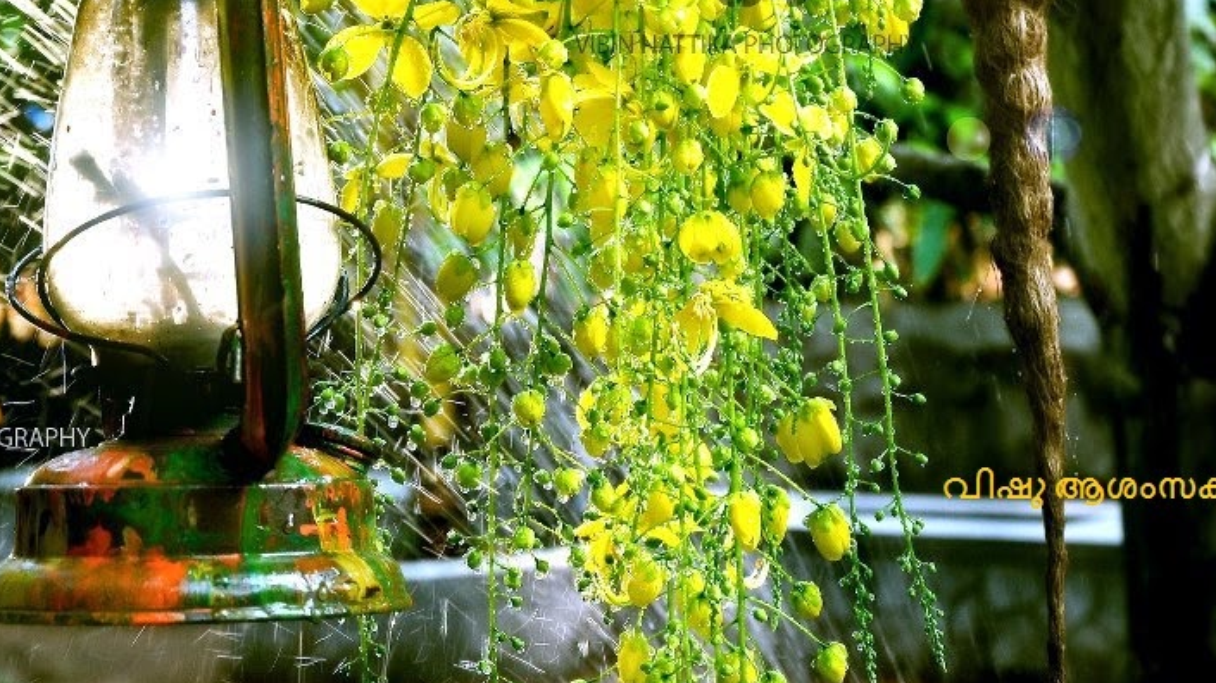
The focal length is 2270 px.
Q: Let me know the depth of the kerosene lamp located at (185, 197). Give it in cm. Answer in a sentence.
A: It's about 60.2 cm away.
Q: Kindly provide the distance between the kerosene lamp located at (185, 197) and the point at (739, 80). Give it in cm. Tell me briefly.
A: ~16.8 cm
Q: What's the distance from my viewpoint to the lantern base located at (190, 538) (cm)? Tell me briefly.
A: Roughly 58.8 cm from the viewpoint.
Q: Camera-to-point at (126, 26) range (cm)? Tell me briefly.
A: Estimated at 67.3 cm.
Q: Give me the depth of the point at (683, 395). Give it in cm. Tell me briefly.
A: Close to 70.3 cm.
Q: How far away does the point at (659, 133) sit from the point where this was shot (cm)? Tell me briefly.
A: Approximately 69.1 cm.
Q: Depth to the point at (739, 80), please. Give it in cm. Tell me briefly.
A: Approximately 66.2 cm.
